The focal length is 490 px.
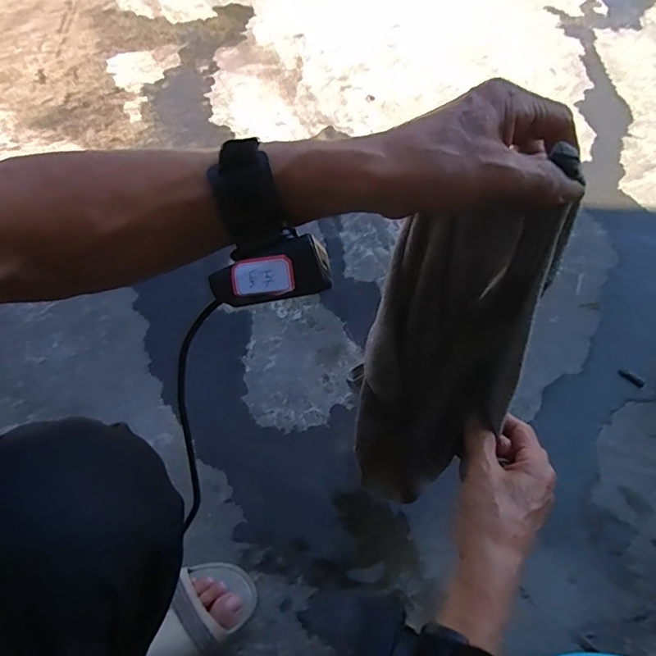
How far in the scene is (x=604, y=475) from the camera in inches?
28.15

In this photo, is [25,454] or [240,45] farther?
[240,45]

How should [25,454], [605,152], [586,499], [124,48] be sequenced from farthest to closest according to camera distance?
[124,48]
[605,152]
[586,499]
[25,454]

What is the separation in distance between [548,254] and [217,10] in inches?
69.19

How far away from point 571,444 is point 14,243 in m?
0.753

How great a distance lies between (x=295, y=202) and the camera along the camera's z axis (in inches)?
11.11

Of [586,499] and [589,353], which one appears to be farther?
[589,353]

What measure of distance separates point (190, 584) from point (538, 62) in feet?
5.191

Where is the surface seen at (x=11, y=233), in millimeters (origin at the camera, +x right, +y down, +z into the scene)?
(-172, -51, 265)

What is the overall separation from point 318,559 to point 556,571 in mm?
311

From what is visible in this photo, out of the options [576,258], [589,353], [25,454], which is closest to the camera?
[25,454]

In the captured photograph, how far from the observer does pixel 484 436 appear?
41.9cm

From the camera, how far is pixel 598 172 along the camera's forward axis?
1.145 meters

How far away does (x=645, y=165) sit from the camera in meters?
1.162

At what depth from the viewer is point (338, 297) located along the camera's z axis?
2.973 ft

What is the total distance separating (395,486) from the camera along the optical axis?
0.544 metres

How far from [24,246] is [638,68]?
174.1cm

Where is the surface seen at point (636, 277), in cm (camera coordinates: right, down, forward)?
(59.9, -9.8, 95.1)

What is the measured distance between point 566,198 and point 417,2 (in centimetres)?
164.2

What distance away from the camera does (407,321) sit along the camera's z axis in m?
0.395

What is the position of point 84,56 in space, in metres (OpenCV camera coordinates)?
(-0.706, -0.787, 1.424)

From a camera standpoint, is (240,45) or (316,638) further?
(240,45)

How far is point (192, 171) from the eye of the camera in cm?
27.8
